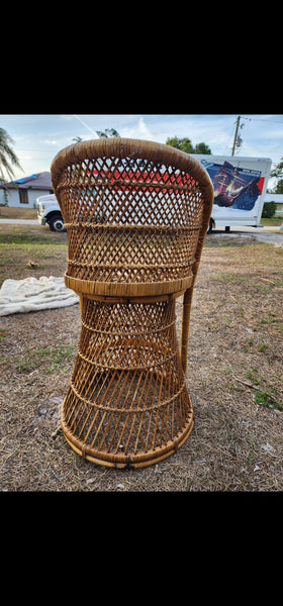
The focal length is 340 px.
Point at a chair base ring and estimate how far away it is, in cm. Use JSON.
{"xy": [126, 459], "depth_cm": 115.3}
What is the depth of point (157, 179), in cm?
104.7
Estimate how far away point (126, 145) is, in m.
0.988
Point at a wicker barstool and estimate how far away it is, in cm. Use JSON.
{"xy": [130, 293], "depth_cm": 106.1}
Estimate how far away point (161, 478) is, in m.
1.144
